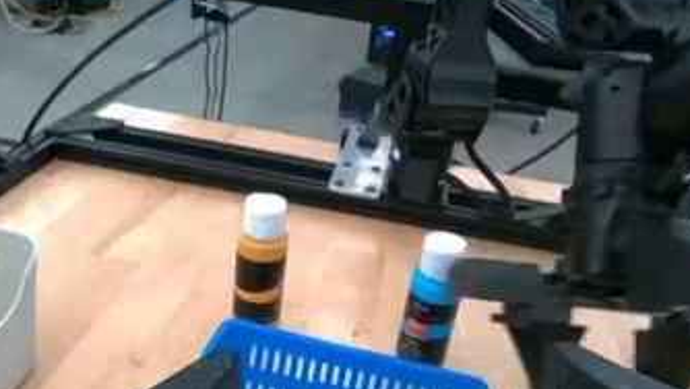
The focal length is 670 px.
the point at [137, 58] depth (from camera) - 374.4 cm
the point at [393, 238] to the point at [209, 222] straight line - 16.8 cm
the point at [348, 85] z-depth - 329.3 cm
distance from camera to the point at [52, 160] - 66.7 cm
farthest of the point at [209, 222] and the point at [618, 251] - The point at [209, 222]
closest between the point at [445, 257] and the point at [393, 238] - The point at [445, 257]
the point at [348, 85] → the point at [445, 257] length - 293.9 cm
